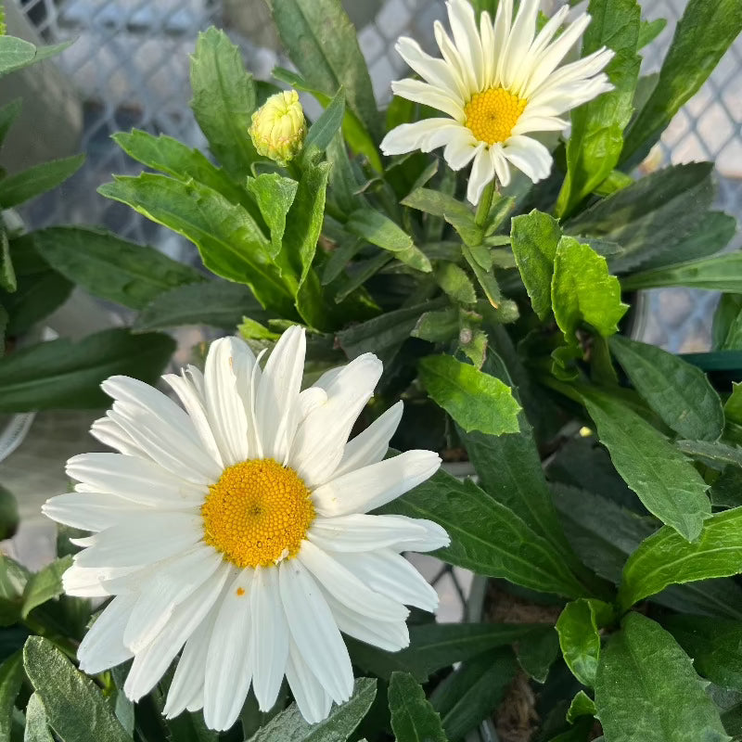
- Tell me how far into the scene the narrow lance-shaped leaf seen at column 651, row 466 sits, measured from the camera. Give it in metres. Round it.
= 0.27
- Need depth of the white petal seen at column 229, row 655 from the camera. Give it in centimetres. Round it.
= 25
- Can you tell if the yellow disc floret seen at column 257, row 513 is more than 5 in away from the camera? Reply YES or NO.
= YES
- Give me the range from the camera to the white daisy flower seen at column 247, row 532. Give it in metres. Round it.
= 0.26
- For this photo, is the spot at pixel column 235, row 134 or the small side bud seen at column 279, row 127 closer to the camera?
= small side bud seen at column 279, row 127
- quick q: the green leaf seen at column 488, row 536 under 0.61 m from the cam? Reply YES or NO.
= YES
